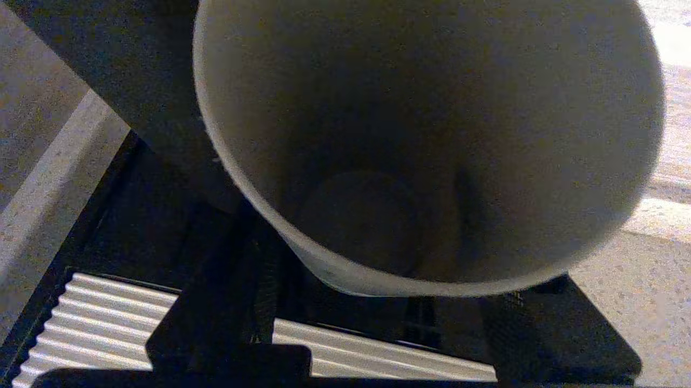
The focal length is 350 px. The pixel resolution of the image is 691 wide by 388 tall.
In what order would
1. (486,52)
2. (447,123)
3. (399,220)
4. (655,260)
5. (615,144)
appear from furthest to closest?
(655,260) > (399,220) > (447,123) > (486,52) > (615,144)

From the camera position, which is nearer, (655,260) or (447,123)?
(447,123)

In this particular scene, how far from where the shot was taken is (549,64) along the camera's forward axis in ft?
0.204

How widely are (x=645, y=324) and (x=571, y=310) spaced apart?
216 millimetres

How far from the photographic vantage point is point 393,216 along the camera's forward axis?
0.424 feet

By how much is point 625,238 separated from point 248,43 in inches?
10.79

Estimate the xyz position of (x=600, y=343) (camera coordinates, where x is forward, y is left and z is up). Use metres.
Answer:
(0.059, -0.043, -0.024)

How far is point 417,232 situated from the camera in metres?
0.128

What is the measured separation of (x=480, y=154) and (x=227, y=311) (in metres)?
0.067

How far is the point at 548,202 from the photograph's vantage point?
0.062m

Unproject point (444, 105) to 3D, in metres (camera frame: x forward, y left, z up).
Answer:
(0.090, -0.025, 0.024)

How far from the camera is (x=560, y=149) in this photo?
6.2cm

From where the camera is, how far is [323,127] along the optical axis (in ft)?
0.348

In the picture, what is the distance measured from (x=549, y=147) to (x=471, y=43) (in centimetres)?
2.7

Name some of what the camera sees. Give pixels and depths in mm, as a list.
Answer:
- pale grey cup (431, 134): 101 mm

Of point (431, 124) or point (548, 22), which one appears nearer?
point (548, 22)

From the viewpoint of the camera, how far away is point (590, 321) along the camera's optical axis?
63mm

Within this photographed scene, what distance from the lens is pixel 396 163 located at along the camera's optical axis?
4.88 inches
